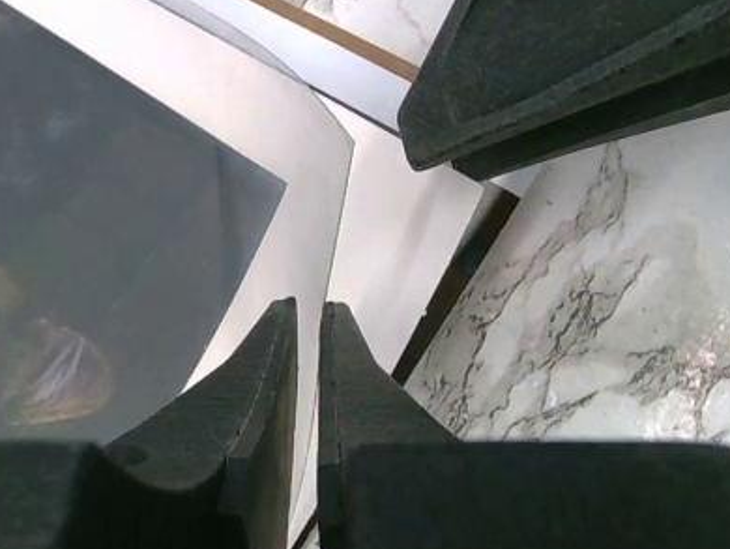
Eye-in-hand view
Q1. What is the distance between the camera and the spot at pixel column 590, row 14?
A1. 126 mm

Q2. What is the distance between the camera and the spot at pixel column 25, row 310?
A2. 226 mm

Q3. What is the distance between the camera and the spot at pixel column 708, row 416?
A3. 207 mm

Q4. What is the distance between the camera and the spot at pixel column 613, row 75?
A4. 120 mm

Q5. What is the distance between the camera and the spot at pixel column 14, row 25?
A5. 257 mm

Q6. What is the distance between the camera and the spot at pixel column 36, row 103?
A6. 247 mm

